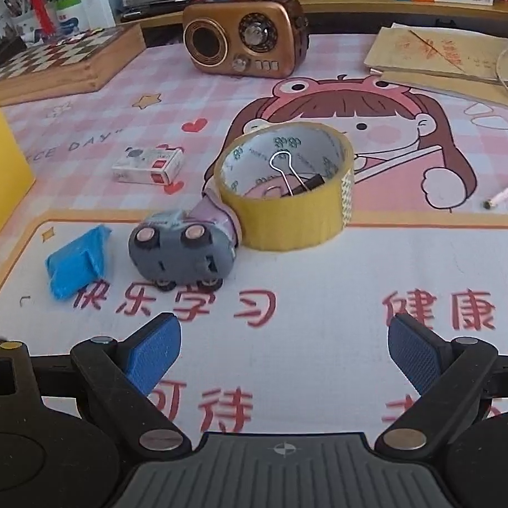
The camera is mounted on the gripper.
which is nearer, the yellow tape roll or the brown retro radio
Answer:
yellow tape roll
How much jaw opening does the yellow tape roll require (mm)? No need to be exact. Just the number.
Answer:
76
